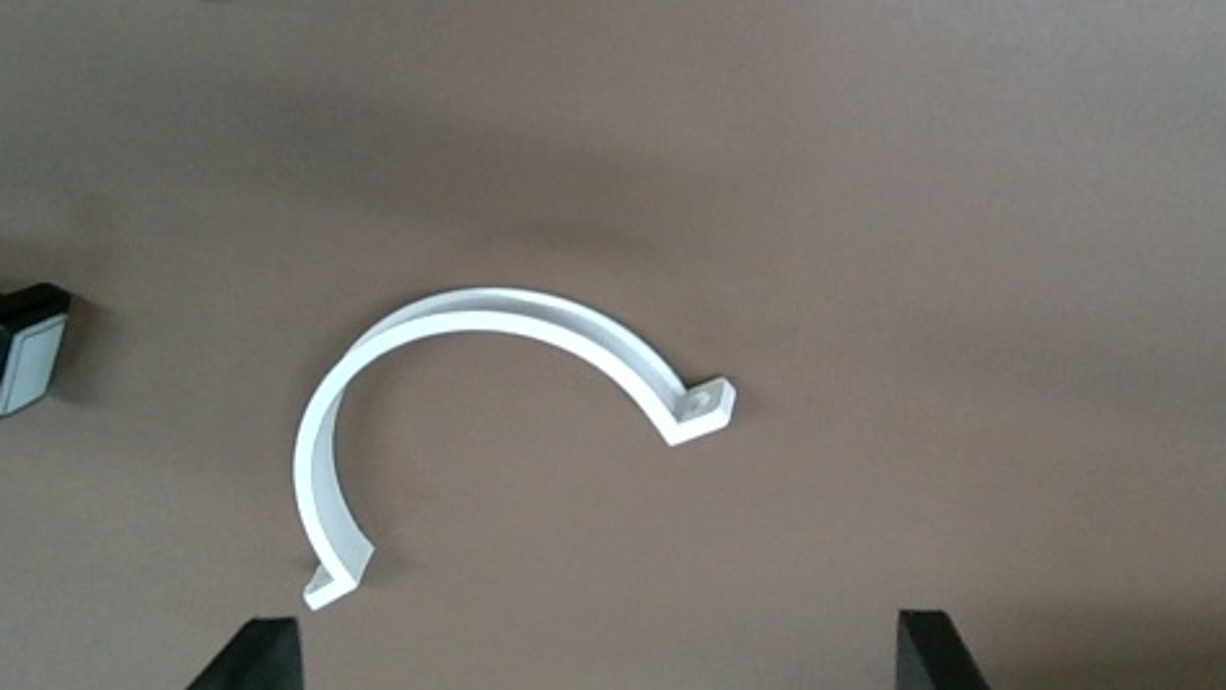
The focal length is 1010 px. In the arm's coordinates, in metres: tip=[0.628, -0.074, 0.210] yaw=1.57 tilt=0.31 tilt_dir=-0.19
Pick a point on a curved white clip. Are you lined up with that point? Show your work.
Curved white clip: at (680, 411)
Where the gripper would land: (674, 196)
Error right in the picture ≈ 0.002 m
Error up in the picture ≈ -0.079 m
Picture right, in the arm's axes = (cos(yaw), sin(yaw)) = (cos(1.57), sin(1.57)) = (0.001, 1.000)
Picture up, in the arm's axes = (-sin(yaw), cos(yaw)) = (-1.000, 0.001)
Move = error right · picture right + error up · picture up = 0.002 · (0.001, 1.000) + (-0.079) · (-1.000, 0.001) = (0.079, 0.002) m
New position = tip + move = (0.628, -0.074) + (0.079, 0.002) = (0.707, -0.072) m
Distance to move = √(0.079² + 0.002²) = 0.079 m
Lined up (within 0.02 m)? 0.079 ≥ 0.02, so no
